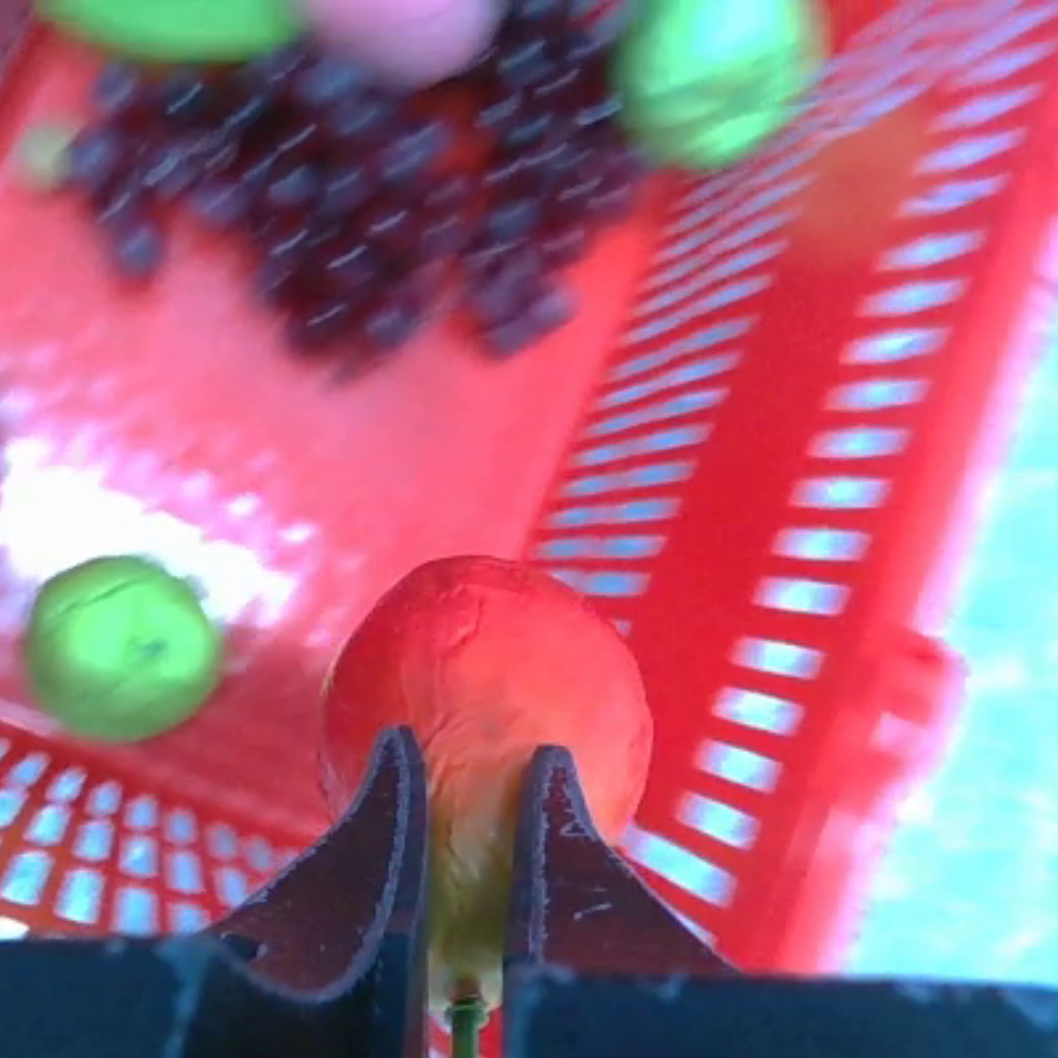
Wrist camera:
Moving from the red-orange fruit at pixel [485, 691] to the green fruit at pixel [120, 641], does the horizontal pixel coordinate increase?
no
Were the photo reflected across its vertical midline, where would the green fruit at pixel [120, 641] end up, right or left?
right
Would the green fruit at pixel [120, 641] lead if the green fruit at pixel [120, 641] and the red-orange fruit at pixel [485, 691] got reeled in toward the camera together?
no
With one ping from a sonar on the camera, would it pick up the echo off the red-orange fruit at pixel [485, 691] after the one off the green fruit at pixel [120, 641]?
no
